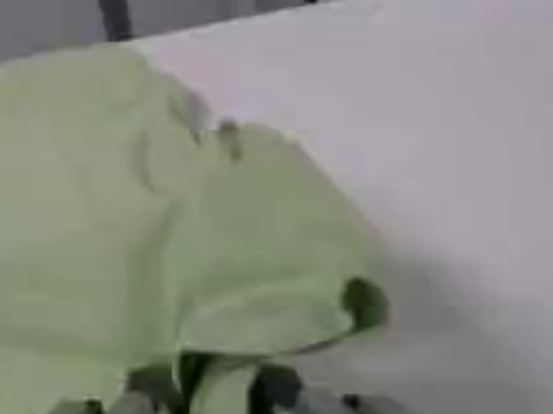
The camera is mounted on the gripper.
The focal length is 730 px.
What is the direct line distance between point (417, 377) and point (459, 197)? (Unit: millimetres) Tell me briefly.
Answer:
Straight line: 97mm.
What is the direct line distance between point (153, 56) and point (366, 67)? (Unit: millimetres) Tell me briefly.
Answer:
Straight line: 130mm.
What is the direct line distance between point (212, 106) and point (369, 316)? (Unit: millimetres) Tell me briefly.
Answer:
Straight line: 175mm.
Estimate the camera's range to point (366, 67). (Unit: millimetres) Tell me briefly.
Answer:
Roughly 398mm.
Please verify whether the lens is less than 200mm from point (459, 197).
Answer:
no
